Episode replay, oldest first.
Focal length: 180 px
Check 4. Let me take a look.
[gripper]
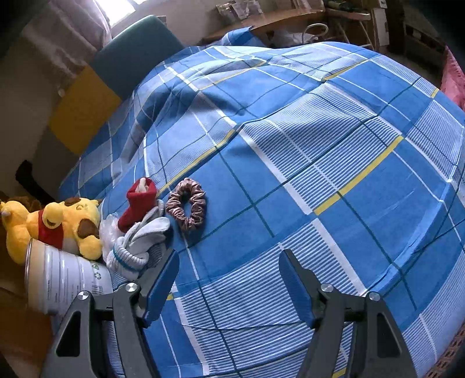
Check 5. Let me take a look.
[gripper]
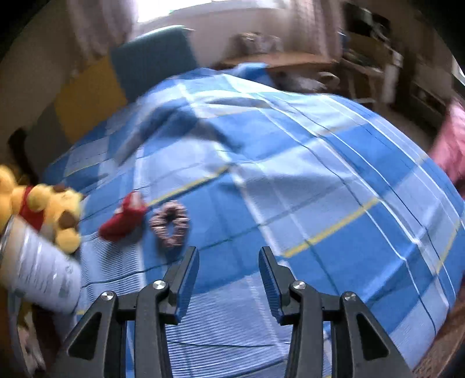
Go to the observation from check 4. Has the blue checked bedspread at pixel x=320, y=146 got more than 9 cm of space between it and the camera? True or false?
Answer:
True.
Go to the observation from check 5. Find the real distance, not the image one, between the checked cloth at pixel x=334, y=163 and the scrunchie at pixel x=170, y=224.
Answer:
26.1 cm.
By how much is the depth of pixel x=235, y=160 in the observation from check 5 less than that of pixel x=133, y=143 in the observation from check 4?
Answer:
14.7 cm.
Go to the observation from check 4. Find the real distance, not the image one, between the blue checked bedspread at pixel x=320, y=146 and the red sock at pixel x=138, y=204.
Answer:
24.7 cm.
